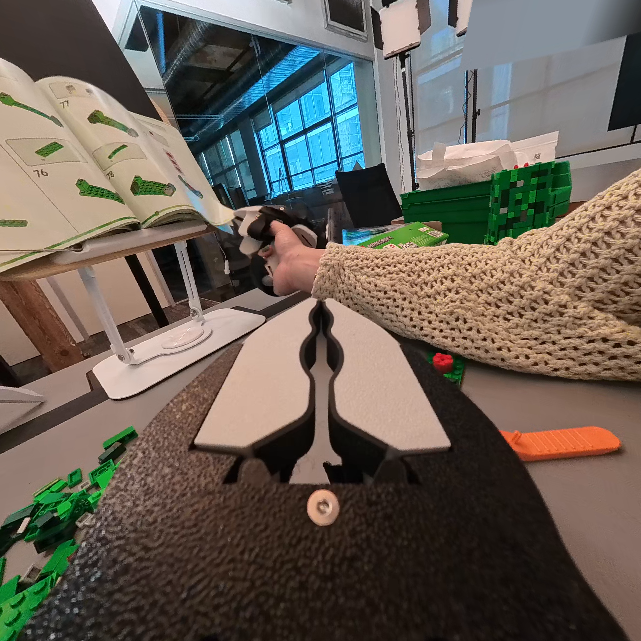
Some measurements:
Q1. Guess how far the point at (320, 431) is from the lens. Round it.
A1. Around 21 cm.

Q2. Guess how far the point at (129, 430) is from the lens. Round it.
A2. Around 24 cm.

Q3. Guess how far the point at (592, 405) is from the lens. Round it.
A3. Around 18 cm.

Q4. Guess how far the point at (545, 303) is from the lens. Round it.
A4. Around 20 cm.

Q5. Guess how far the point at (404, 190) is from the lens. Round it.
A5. Around 417 cm.

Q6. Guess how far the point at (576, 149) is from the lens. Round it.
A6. Around 296 cm.

